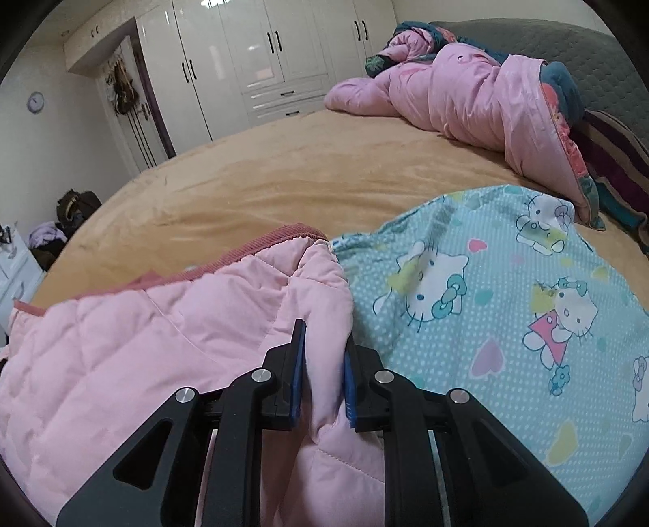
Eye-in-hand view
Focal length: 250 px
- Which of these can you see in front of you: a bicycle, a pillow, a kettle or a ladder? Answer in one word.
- Pillow
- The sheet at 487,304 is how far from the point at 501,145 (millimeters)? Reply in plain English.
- Estimated: 417 mm.
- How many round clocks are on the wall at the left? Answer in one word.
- One
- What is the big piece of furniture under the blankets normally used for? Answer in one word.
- Sleeping
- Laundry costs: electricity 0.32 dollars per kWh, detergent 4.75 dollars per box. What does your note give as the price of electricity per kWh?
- Electricity costs 0.32 dollars per kWh.
